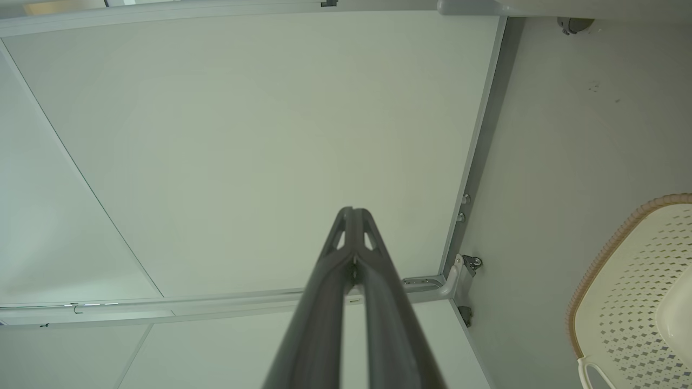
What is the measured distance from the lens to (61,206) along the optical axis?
0.80m

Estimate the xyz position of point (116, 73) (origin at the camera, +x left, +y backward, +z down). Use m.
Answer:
(0.562, -0.625, -0.299)

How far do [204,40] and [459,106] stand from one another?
2.202ft

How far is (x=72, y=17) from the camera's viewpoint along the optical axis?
1.816 feet

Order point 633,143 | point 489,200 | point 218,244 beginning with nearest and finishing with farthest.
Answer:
1. point 633,143
2. point 489,200
3. point 218,244

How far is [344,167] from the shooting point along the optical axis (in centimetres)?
81.6

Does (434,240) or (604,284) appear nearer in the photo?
(604,284)

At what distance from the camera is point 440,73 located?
0.68 metres

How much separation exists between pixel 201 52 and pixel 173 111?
17.7cm

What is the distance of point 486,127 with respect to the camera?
82.3cm

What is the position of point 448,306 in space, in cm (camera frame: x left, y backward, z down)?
(-38.7, -99.0, 42.1)

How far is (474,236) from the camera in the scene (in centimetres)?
95.4

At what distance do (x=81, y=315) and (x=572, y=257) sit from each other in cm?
166.5

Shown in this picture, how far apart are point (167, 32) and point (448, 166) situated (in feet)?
2.71

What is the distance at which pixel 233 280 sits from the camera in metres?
1.06

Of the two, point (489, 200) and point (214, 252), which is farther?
point (214, 252)

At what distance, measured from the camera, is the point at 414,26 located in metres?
0.62

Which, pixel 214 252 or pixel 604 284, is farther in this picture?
pixel 214 252

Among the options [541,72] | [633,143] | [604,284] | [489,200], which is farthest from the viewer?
[489,200]

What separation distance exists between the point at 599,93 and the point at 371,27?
0.48 meters

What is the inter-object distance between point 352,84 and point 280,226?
1.725 feet

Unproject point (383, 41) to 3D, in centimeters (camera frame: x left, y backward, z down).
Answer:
(-9.1, -63.2, -36.9)

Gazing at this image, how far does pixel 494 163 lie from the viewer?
0.81 m
